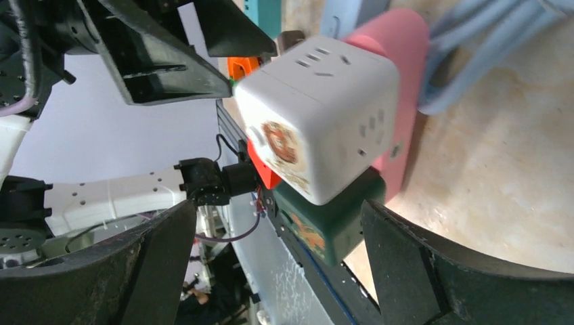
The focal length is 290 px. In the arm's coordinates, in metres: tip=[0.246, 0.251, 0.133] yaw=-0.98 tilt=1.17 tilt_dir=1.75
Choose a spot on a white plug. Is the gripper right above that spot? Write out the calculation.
White plug: pixel (317, 99)
Where the gripper would land: (445, 160)
Offset right in the image ≈ 0.009 m, after correcting for the viewing angle (in raw pixels, the point is left of the landing spot)
Offset up in the image ≈ 0.054 m
Image right, in the arm's axes = (cos(yaw), sin(yaw)) = (cos(-0.98), sin(-0.98)) = (0.557, -0.830)
Image up, in the arm's axes = (-sin(yaw), cos(yaw)) = (0.830, 0.557)
Move = offset right × image right + offset up × image up = 0.009 × (0.557, -0.830) + 0.054 × (0.830, 0.557) = (0.050, 0.023) m
Goal = tip + move = (0.246, 0.251) + (0.050, 0.023) = (0.296, 0.274) m
Length of the move = √(0.050² + 0.023²) = 0.055 m
Lined up (within 0.02 m)? 0.055 ≥ 0.02, so no
